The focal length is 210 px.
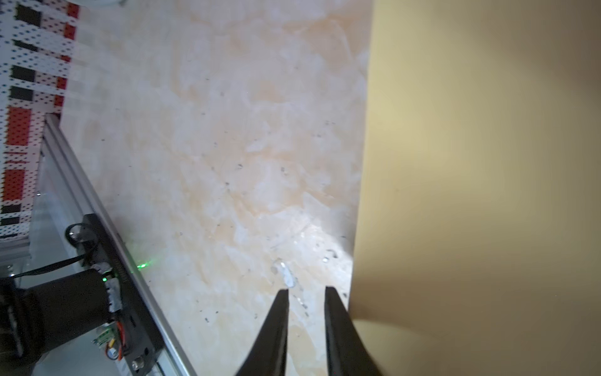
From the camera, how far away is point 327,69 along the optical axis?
4.97 inches

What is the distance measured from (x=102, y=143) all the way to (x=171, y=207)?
0.156m

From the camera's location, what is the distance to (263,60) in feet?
0.483

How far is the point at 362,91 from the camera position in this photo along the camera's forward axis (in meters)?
0.117

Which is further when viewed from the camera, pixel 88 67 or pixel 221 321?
pixel 88 67

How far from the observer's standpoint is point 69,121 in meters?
0.316

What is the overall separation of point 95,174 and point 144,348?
21.7 centimetres

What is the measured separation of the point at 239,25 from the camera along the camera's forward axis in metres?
0.155

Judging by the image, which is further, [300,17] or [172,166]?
[172,166]

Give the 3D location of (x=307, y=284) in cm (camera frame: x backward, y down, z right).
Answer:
(-14.1, 6.4, 0.2)

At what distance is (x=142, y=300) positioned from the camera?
0.786 feet

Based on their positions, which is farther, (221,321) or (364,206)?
(221,321)

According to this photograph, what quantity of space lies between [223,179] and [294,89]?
0.290 feet

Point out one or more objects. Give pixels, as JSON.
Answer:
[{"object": "box wall", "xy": [471, 195]}]

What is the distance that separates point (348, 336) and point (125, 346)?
0.311 metres

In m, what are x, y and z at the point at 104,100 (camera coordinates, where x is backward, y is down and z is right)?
(-0.260, -0.095, -0.247)

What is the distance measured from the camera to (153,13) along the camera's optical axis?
203 mm

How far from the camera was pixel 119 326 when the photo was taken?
242 mm
